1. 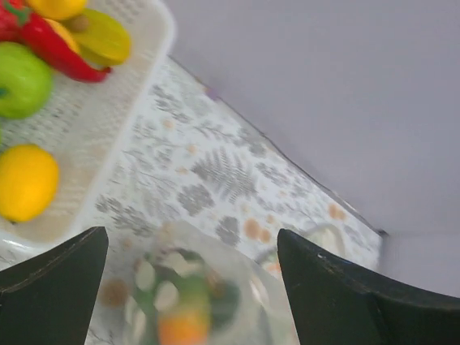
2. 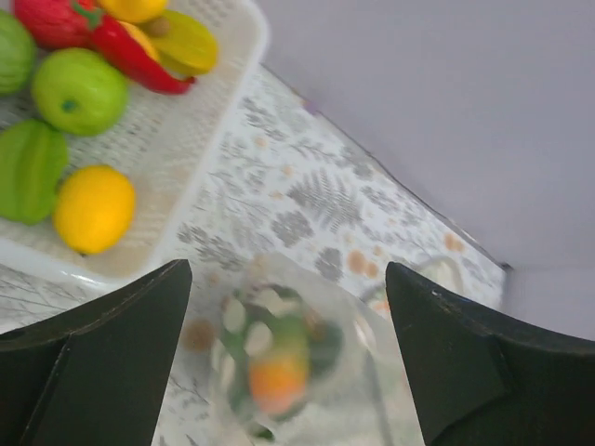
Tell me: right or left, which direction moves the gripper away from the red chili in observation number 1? right
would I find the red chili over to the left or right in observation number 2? left
